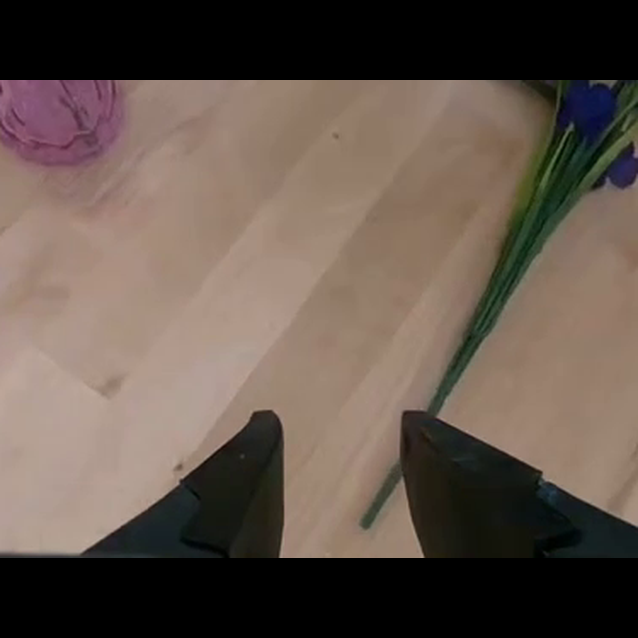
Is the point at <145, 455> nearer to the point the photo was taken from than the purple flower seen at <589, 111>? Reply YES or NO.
YES.
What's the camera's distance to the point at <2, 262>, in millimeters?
260 millimetres.
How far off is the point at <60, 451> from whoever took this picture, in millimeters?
245 millimetres.
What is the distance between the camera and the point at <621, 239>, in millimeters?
322 millimetres.
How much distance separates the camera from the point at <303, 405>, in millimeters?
269 millimetres.
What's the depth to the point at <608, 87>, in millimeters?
288 millimetres.
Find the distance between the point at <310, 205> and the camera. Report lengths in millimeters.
295 millimetres.
